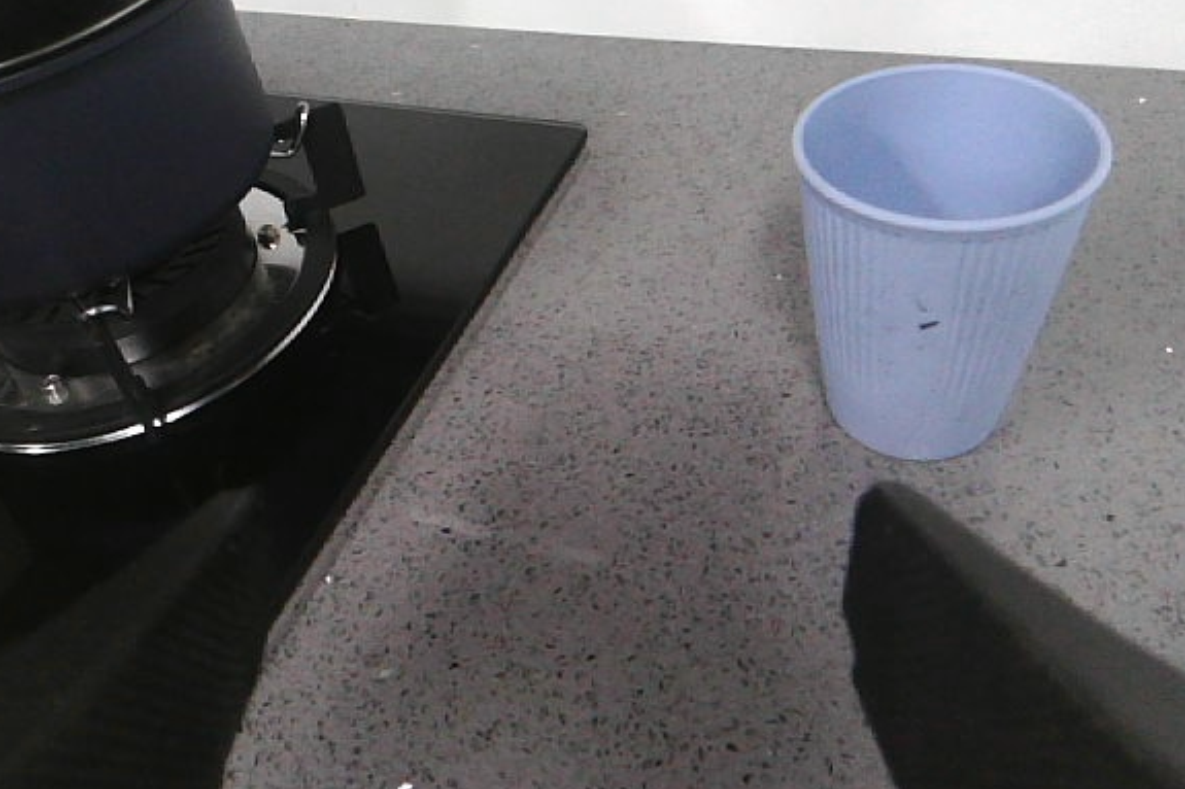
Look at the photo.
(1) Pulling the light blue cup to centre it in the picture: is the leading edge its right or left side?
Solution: left
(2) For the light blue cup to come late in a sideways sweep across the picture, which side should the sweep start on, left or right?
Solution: left
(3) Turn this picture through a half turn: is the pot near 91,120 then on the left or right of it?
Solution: right
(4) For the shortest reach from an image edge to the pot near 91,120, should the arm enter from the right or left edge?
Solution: left
